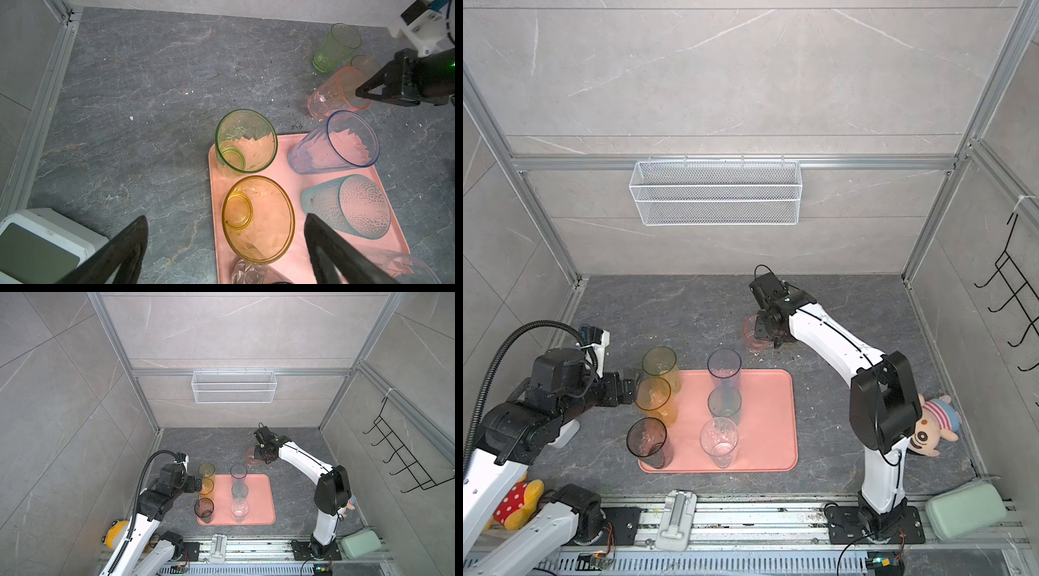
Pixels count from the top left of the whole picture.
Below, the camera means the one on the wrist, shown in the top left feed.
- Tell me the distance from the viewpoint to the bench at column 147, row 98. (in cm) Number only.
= 36.4
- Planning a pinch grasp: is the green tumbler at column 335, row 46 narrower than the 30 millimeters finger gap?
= No
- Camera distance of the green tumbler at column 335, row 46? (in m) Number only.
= 0.398
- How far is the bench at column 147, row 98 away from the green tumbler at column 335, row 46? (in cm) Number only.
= 47.4
